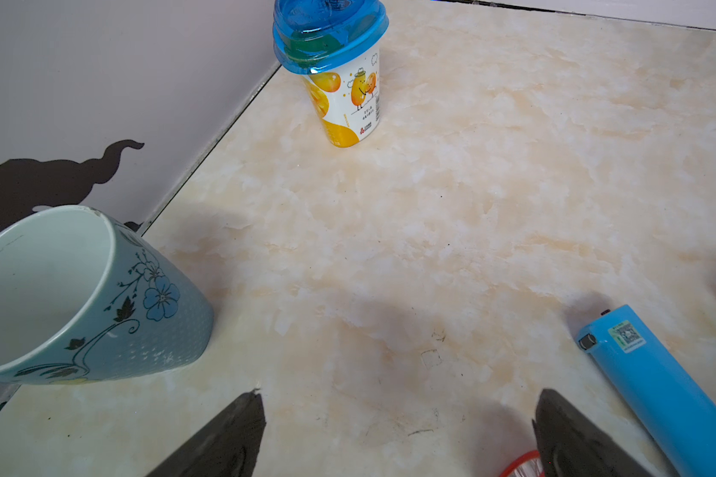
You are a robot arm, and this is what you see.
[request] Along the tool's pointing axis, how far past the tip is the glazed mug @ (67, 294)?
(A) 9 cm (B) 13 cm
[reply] (A) 9 cm
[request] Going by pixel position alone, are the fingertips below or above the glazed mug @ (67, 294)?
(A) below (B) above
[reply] (A) below
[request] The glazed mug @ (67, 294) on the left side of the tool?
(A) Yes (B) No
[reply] (A) Yes
